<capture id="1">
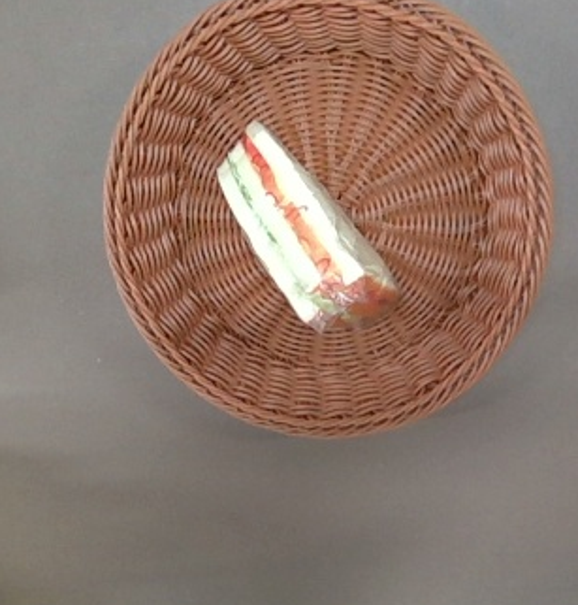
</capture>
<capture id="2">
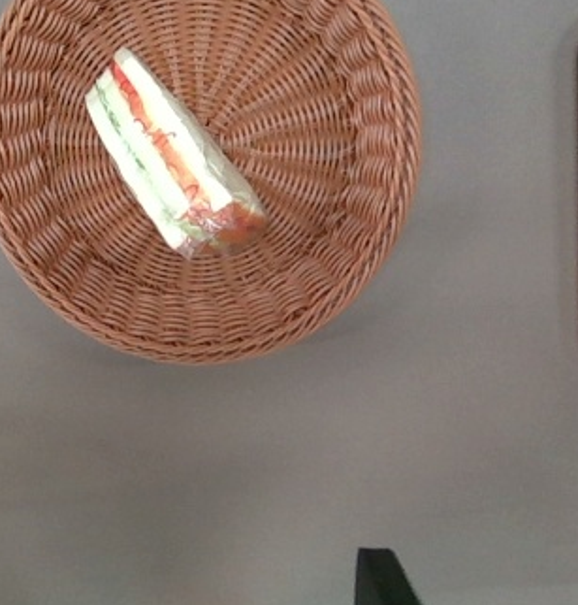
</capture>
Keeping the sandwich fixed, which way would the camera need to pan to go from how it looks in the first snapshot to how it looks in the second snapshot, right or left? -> right
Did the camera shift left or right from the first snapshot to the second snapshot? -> right
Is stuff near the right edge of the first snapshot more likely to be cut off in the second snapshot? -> no
